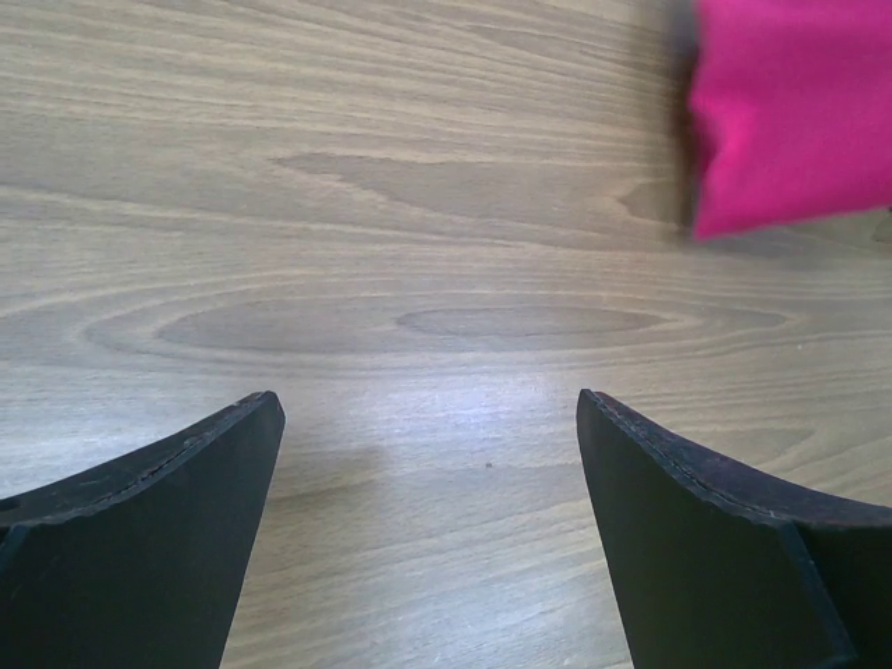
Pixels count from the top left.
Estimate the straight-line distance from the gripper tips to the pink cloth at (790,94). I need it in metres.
0.261
